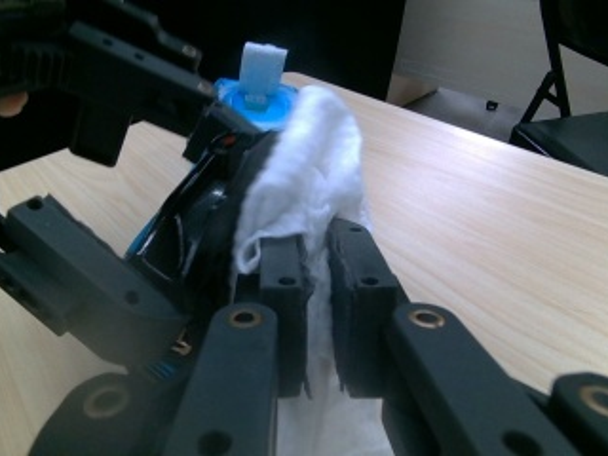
Operator: Relative to the camera, is the surface at [521, 342] farther off than the surface at [158, 38]? Answer yes or no.
Robot: yes
Operator: Could you estimate how far the surface at [105, 310] is from the camera? Roughly is fine. Don't use digits.
Robot: eight centimetres
Operator: The surface at [515, 116] closer than 90 centimetres to the lens? Answer yes or no.
Robot: no
Operator: depth of the surface at [84, 304]
Roughly is fine. Don't use digits.
Robot: eight centimetres
